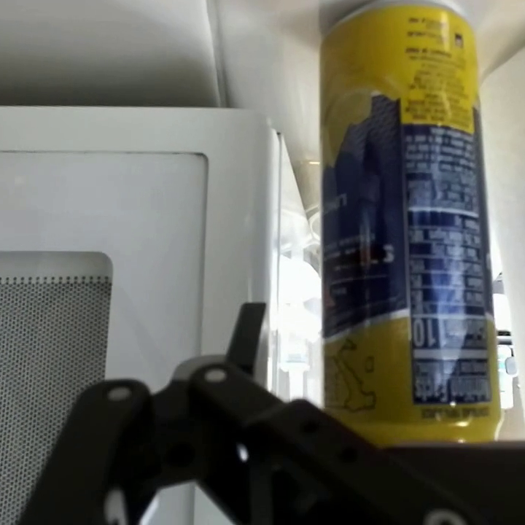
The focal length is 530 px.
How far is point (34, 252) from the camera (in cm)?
20.6
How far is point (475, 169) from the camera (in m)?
0.17
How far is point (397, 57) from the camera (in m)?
0.17
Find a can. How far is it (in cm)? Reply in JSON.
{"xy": [408, 321], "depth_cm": 15.2}
